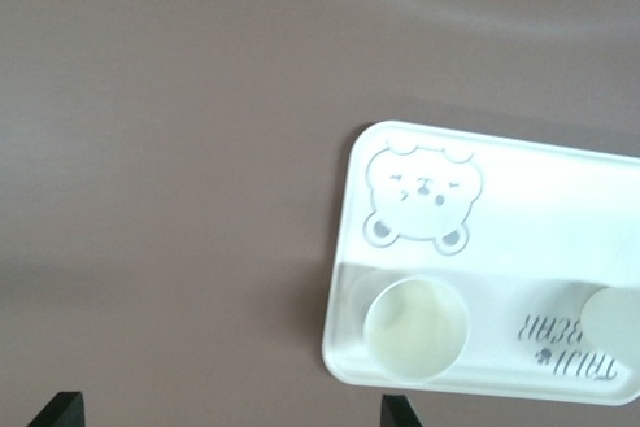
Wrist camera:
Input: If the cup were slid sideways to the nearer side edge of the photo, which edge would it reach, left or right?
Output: right
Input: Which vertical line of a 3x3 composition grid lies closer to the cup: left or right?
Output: right
